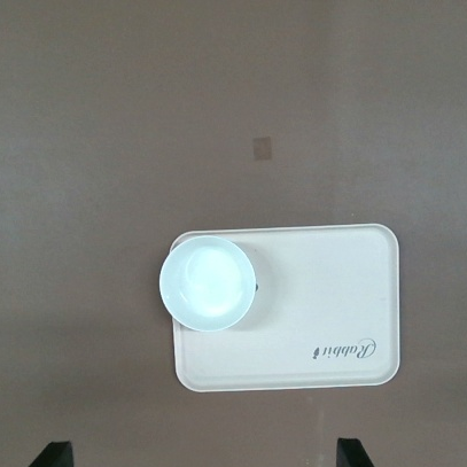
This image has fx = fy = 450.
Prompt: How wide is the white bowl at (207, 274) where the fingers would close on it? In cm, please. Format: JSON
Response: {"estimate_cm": 11.9}

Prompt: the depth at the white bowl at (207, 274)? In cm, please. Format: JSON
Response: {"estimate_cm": 58.4}

